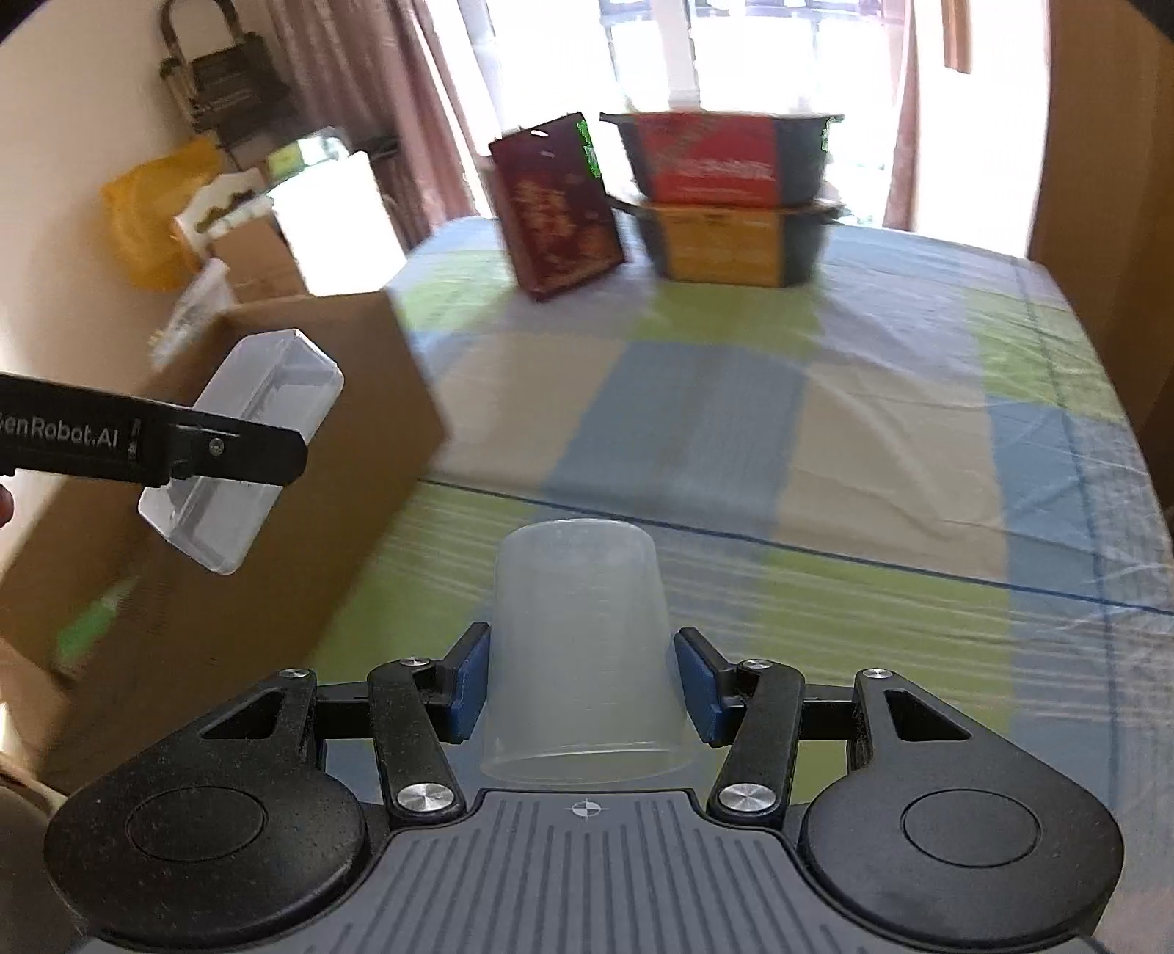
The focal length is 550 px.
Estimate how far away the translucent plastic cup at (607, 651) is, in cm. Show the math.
Physical size ≈ 4.4 cm
Edges: (490, 651), (674, 651)
Apparent size = 674 - 490 = 184 px
Depth = focal length · physical size / apparent size = 550 · 4.4 / 184 = 13.2 cm
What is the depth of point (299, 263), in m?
0.998
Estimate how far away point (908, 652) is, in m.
0.234
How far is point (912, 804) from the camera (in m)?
0.051
